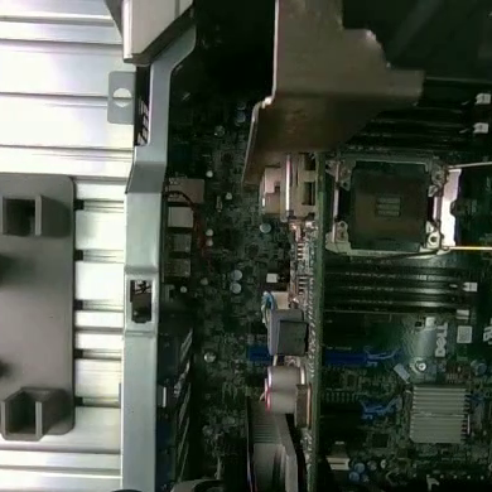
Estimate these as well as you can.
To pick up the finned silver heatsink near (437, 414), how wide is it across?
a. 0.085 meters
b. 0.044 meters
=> b
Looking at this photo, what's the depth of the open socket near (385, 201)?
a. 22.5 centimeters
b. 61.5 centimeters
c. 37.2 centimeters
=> c
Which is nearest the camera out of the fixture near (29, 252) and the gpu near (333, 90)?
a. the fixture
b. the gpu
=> b
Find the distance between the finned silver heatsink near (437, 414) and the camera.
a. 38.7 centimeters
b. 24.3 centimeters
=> a
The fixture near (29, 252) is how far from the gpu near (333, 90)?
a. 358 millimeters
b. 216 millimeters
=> a
